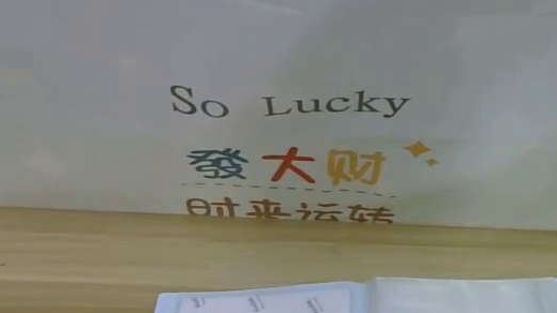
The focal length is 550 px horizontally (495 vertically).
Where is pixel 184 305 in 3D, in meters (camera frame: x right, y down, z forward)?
(-0.096, 0.175, 0.620)

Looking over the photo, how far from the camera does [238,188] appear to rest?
26.24 inches

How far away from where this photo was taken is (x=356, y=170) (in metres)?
0.606

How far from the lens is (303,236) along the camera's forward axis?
0.677 metres

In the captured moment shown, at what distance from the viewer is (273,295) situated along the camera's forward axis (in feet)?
2.004

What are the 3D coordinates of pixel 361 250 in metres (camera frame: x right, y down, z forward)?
(0.095, 0.122, 0.641)

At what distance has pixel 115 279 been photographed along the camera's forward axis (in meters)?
0.651

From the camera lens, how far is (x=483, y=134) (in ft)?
1.725

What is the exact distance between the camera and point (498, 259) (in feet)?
2.001

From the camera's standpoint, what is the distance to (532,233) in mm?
646

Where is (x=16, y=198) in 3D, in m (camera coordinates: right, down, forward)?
(-0.278, 0.055, 0.705)

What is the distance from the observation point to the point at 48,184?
2.222 feet
